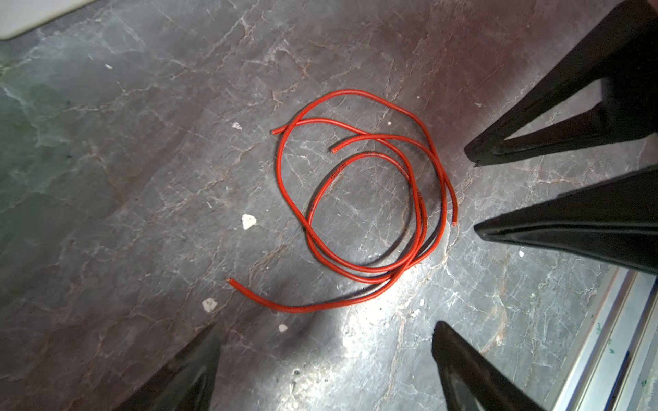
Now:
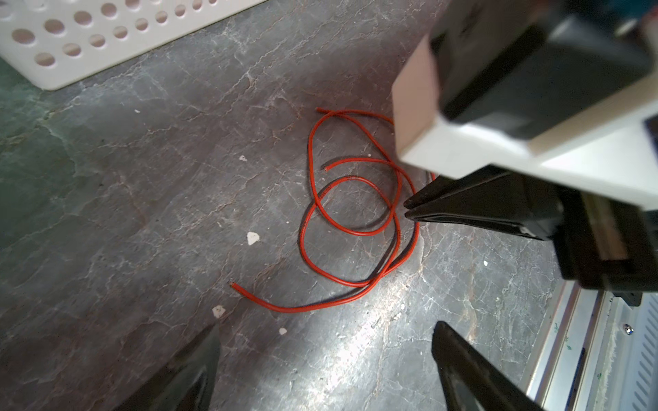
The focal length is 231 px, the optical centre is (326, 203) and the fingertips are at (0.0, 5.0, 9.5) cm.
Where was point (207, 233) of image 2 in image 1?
[195, 215]
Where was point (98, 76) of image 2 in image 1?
[59, 22]
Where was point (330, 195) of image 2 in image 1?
[341, 171]
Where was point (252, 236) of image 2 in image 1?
[248, 219]
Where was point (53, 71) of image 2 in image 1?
out of view
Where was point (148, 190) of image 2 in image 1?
[125, 163]
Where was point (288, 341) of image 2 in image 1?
[288, 339]
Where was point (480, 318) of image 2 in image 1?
[511, 316]
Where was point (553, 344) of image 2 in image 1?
[594, 347]
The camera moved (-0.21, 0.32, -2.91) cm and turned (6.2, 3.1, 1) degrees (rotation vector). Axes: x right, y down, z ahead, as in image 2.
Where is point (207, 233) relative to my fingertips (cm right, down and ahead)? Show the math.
Match in image 1: (195, 215)
Lens distortion: small
Without the rotation = (195, 215) rotated by (-6.2, -3.1, -1) degrees = (177, 244)
Parallax in x = 177 − 207 = -30 px
Pixels from centre = 177 − 326 = -149 px
Depth = (focal length × move right − pixels from centre × move ahead) / parallax = (231 × (-0.21) − (-149) × (-2.91)) / (-30) = (-48.51 − 433.59) / (-30) = -482.1 / (-30) = 16.1 cm
Right of the camera ≈ -8.3 cm
Down from the camera ≈ 1.9 cm
Offset = (right, down, depth) − fingertips = (-8.3, 1.9, 16.1) − (0.0, 5.0, 9.5) = (-8.3, -3.1, 6.6) cm
Between the fingers? no
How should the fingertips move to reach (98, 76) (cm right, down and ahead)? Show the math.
Match in image 1: (59, 22)
Lens distortion: small
Without the rotation = (59, 22) rotated by (-6.2, -3.1, -1) degrees = (47, 54)
Parallax in x = 47 − 98 = -51 px
Pixels from centre = 47 − 326 = -279 px
Depth = (focal length × move right − pixels from centre × move ahead) / parallax = (231 × (-0.21) − (-279) × (-2.91)) / (-51) = (-48.51 − 811.89) / (-51) = -860.4 / (-51) = 16.9 cm
Right of the camera ≈ -16.7 cm
Down from the camera ≈ -8.7 cm
Offset = (right, down, depth) − fingertips = (-16.7, -8.7, 16.9) − (0.0, 5.0, 9.5) = (-16.7, -13.7, 7.4) cm
Between the fingers? no
